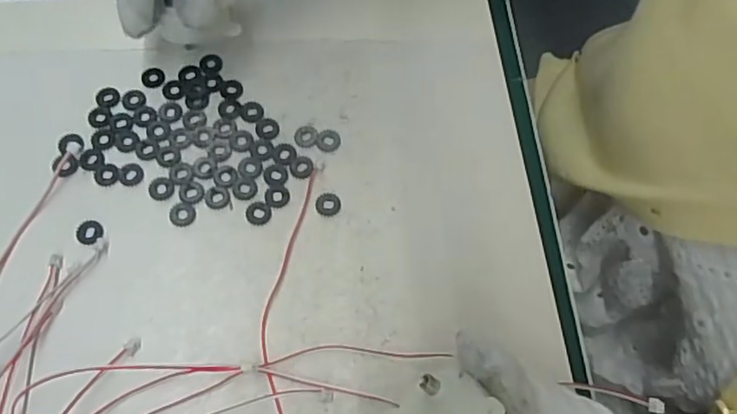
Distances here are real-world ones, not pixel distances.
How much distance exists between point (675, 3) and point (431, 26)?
110 mm

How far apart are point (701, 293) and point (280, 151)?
17.4 cm

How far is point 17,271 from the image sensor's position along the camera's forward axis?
23.4 centimetres

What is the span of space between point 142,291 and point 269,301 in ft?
0.17

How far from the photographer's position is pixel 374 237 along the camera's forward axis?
10.06 inches

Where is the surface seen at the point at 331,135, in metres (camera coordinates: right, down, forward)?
(-0.017, -0.032, 0.272)

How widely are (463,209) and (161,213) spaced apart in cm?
12.9

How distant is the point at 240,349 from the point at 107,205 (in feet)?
0.28

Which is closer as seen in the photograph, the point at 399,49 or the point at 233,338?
the point at 233,338

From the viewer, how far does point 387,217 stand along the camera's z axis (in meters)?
0.26

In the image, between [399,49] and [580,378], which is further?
[399,49]

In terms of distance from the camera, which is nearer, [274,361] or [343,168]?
[274,361]

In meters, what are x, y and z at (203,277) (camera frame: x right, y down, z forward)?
(-0.067, 0.029, 0.244)

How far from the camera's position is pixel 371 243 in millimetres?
254

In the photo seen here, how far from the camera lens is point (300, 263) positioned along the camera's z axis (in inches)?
9.86

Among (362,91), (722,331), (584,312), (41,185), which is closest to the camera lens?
(722,331)

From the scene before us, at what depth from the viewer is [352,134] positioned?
0.897ft

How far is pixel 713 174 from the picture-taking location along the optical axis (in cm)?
21.5

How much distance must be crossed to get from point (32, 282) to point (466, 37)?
224 millimetres

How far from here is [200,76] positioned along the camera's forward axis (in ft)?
0.92

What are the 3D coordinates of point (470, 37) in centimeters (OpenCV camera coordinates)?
(4.9, -8.3, 30.1)

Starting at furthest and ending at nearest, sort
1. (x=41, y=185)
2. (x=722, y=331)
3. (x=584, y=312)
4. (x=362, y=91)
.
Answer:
(x=584, y=312) > (x=362, y=91) > (x=41, y=185) > (x=722, y=331)

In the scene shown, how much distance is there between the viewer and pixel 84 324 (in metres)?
0.23
